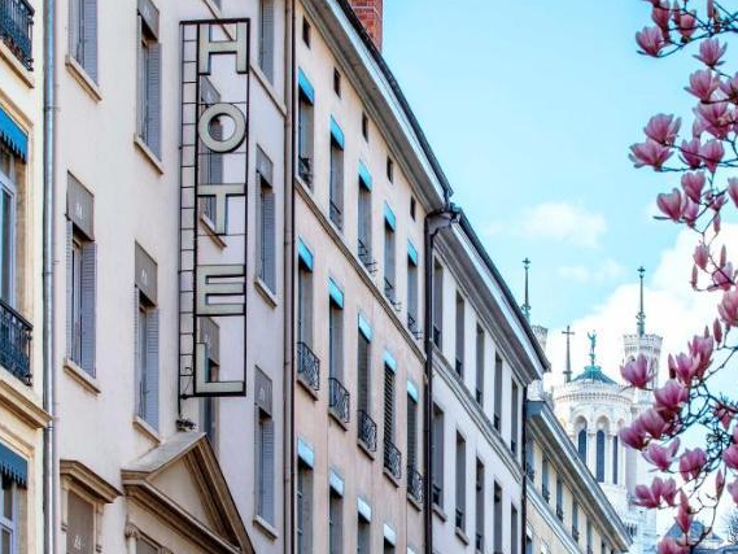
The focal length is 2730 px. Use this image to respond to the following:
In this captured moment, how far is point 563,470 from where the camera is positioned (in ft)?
231

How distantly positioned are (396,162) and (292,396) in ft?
33.6

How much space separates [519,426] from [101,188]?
34597mm

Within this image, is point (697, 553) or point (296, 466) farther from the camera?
point (296, 466)

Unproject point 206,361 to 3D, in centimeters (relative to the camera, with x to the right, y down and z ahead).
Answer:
(-192, 100, 3260)

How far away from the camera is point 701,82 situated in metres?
11.6

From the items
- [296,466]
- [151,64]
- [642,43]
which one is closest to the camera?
[642,43]

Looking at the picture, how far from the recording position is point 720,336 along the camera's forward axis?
1130 cm

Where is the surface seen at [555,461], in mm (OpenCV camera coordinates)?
(4718, 4657, 68882)

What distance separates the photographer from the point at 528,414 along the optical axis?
6408cm

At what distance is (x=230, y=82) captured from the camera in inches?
1394

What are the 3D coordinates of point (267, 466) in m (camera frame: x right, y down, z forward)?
(-1.37, 2.58, 37.23)

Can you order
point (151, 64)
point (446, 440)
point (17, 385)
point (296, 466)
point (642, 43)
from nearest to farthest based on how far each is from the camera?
1. point (642, 43)
2. point (17, 385)
3. point (151, 64)
4. point (296, 466)
5. point (446, 440)

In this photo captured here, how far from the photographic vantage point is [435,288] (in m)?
51.5

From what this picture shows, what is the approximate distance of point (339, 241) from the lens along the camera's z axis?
41.8 m

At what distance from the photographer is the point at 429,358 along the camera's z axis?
49801mm

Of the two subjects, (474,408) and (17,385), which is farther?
(474,408)

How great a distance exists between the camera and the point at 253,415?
119 ft

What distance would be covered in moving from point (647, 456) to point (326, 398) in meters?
29.1

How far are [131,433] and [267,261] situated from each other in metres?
7.27

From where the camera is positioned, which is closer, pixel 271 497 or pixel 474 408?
pixel 271 497

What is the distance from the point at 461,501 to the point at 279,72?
55.8 feet

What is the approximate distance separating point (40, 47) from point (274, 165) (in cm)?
1047
